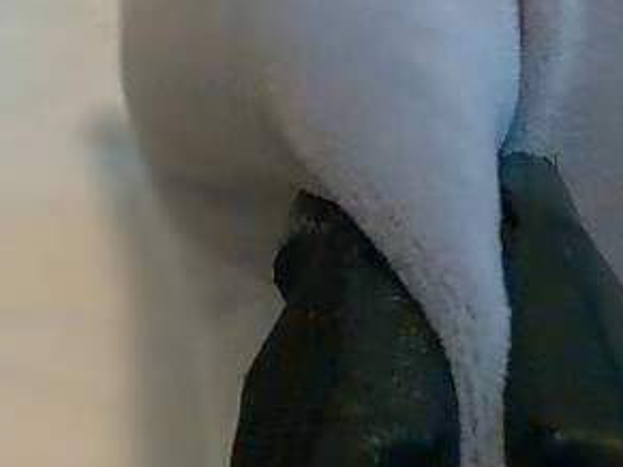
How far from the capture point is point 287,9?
87 mm

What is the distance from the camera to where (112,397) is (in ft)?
1.06

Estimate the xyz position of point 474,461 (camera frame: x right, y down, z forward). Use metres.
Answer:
(0.012, 0.016, 0.064)

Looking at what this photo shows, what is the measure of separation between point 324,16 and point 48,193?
338mm

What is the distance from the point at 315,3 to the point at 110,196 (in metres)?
0.33

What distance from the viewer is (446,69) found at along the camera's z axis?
0.255 ft

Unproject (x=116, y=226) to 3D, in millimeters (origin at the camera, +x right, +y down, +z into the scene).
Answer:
(-84, -4, 385)

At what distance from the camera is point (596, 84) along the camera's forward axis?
10.2cm

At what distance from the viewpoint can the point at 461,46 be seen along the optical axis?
3.22 inches

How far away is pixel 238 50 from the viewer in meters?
0.09

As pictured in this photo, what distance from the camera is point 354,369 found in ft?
0.21

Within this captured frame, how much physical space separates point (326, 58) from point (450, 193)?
0.02m

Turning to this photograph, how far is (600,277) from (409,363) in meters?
0.02

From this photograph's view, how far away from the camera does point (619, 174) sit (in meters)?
0.10

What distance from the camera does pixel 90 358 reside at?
33.7 cm

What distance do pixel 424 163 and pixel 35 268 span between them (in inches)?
12.71

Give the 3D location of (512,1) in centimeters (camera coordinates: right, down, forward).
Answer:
(2.3, -2.7, 9.7)
